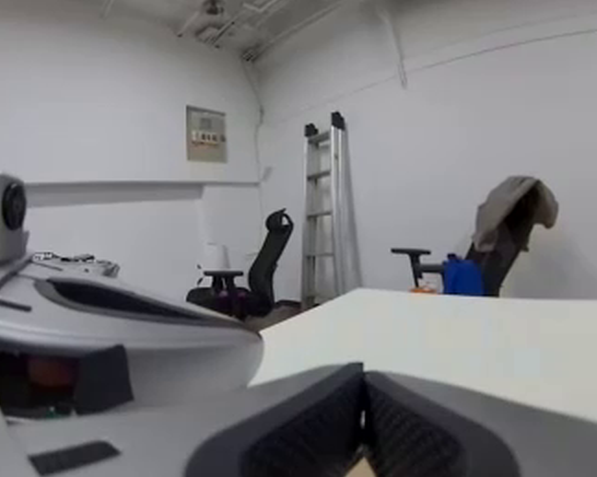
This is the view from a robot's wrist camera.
Seen from the camera, point <255, 115> lies at a depth of 3.2 meters.
The camera is separated from point <264, 96> by 3.1 meters.
Depth-wise, of point <428, 172> and point <177, 282>, the nearer is point <428, 172>.
The photo places point <515, 231> at a depth of 1.1 meters.
Taking depth into account, point <456, 288> and point <264, 96> are 3.1 meters apart.
The scene depth at point <137, 56> is 2.2 meters.
Measured point to point, point <137, 56> and point <515, 231> are 3.3 meters apart.
